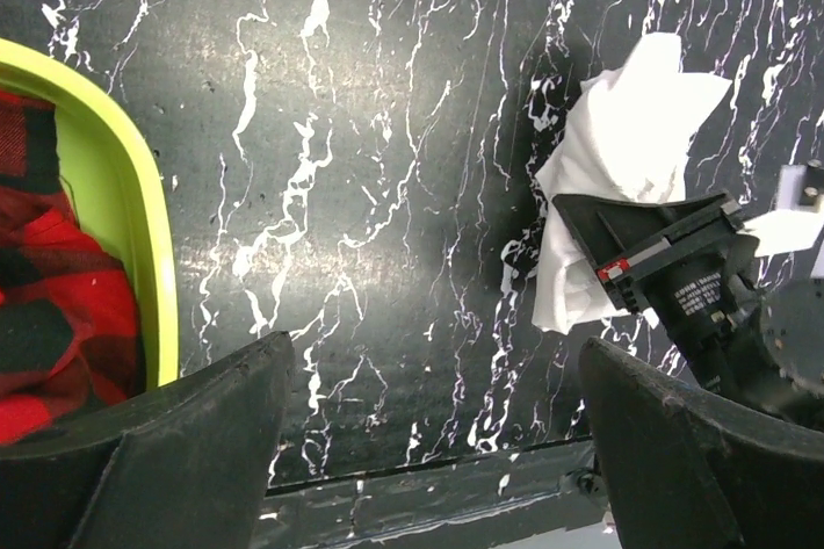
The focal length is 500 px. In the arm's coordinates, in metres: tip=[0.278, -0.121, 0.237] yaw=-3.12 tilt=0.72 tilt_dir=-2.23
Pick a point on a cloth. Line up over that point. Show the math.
Cloth: at (50, 342)
Going straight down, the gripper lands at: (275, 212)
Error right in the picture ≈ -0.116 m
Error up in the picture ≈ -0.027 m
Picture right, in the arm's axes = (cos(yaw), sin(yaw)) = (cos(-3.12), sin(-3.12)) = (-1.000, -0.022)
Picture up, in the arm's axes = (-sin(yaw), cos(yaw)) = (0.022, -1.000)
Move = error right × picture right + error up × picture up = -0.116 × (-1.000, -0.022) + (-0.027) × (0.022, -1.000) = (0.115, 0.030) m
Goal = tip + move = (0.278, -0.121) + (0.115, 0.030) = (0.393, -0.091) m
Length of the move = √(0.115² + 0.030²) = 0.119 m
Lined up before moving (within 0.02 m)? 0.119 ≥ 0.02, so no
